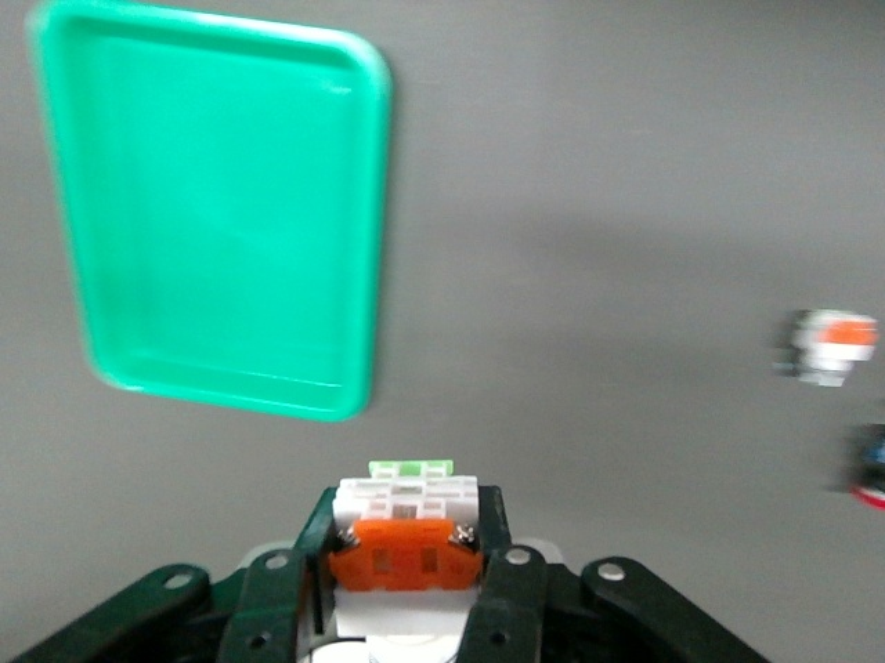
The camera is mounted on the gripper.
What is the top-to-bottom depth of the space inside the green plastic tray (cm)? 2.8 centimetres
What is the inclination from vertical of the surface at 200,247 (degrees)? 90 degrees
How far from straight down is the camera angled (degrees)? 24 degrees
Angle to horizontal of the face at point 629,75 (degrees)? 0 degrees
